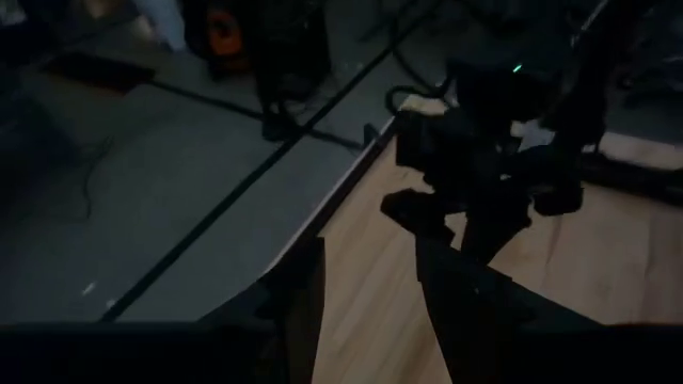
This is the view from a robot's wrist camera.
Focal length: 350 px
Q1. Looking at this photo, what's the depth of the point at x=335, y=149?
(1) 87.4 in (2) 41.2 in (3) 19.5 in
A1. (1)

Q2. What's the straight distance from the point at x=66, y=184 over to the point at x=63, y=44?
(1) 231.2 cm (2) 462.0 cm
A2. (1)

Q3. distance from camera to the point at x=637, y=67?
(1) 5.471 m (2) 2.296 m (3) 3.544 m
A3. (2)

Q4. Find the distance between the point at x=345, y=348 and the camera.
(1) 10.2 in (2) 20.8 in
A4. (2)

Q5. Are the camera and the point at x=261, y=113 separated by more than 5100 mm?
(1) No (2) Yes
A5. (1)

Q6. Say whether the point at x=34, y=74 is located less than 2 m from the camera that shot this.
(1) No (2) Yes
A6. (1)

